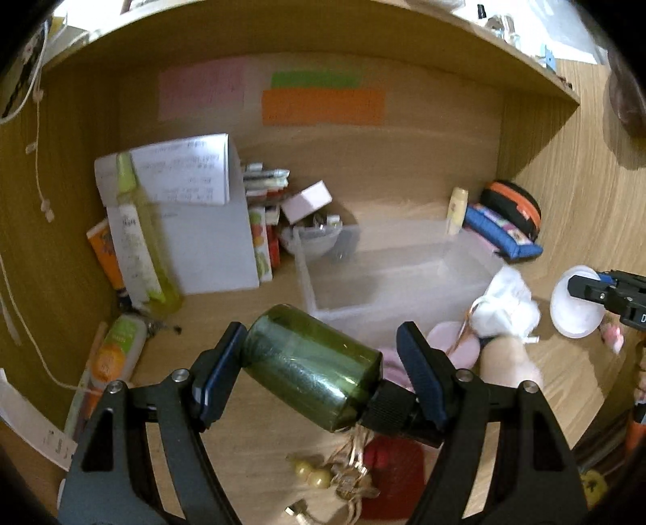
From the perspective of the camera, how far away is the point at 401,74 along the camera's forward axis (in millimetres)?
333

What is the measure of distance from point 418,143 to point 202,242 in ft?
1.348

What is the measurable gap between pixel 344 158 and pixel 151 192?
1.019 feet

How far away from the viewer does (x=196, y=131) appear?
324mm

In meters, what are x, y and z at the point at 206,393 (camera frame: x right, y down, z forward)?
(-0.038, 0.043, 0.066)

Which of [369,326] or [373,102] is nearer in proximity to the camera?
[369,326]

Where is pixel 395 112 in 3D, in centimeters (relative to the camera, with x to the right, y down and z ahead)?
(13.1, -26.6, 37.3)

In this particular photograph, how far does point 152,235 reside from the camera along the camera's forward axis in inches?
9.92

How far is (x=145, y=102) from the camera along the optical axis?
0.267 m

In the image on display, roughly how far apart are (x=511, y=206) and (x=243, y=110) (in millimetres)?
518

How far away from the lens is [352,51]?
291 millimetres

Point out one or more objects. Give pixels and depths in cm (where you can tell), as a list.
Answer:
- bin [388,275]: 36.9 cm
- dark green bottle [311,366]: 8.5 cm
- beige cup [509,364]: 15.9 cm
- receipt [190,226]: 28.4 cm
- yellow-green bottle [141,250]: 24.0 cm
- jar [575,307]

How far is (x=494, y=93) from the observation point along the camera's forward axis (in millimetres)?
360

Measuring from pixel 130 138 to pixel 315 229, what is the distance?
1.186 ft

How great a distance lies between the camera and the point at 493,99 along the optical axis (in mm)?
367

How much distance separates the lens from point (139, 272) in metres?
0.254

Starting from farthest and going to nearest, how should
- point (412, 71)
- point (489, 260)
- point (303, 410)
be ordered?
point (412, 71) → point (489, 260) → point (303, 410)

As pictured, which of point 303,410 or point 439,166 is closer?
point 303,410
